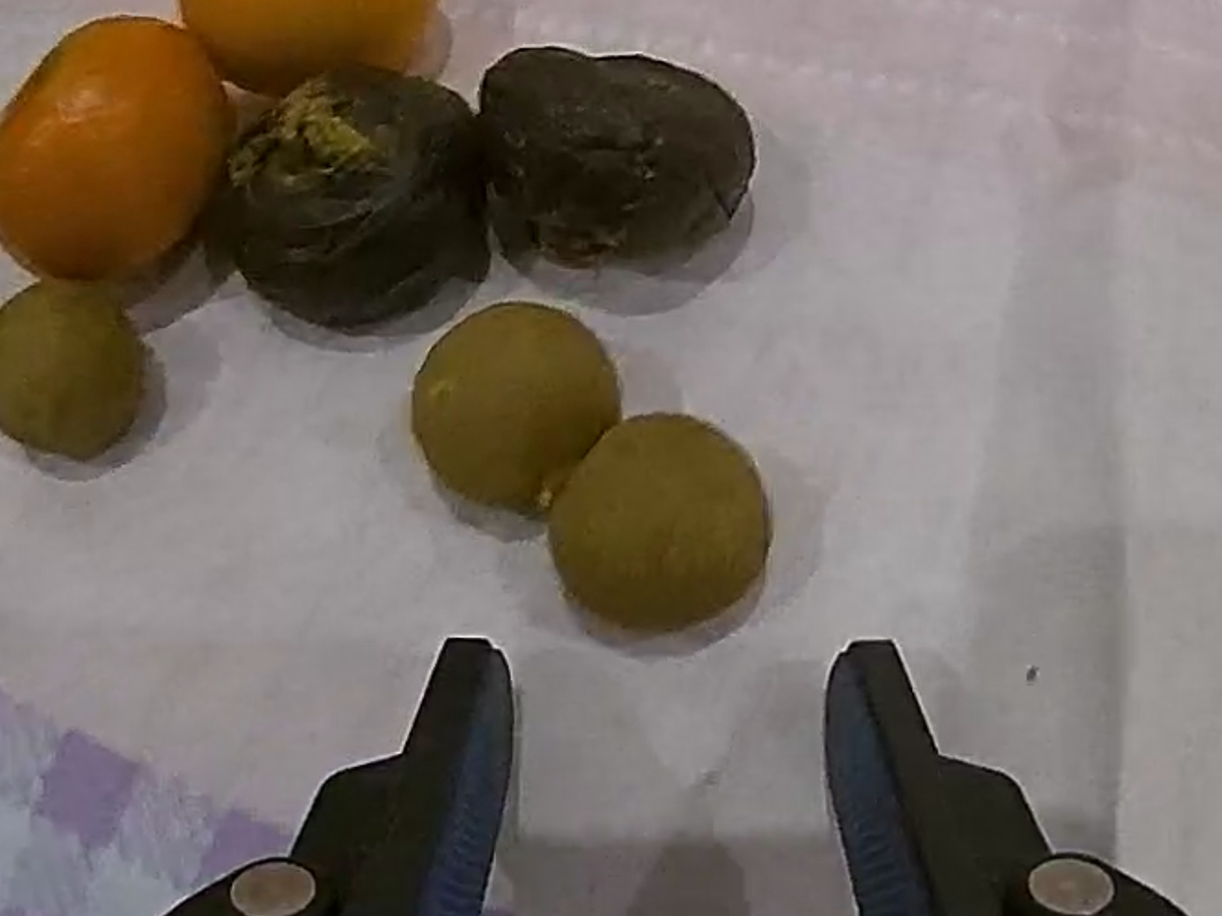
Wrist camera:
> So the gripper opens to 20mm. Is the dark wrinkled fruit at column 616, row 159 narrow enough for it?
A. Yes
B. No
B. No
> Starting from the brown round fruit at column 657, row 526, which way in the image do you go to reach the dark wrinkled fruit at column 616, row 159: up or down?
A. down
B. up
B. up
> Is the width of the brown round fruit at column 657, row 526 shorter than 50mm?
A. No
B. Yes
B. Yes
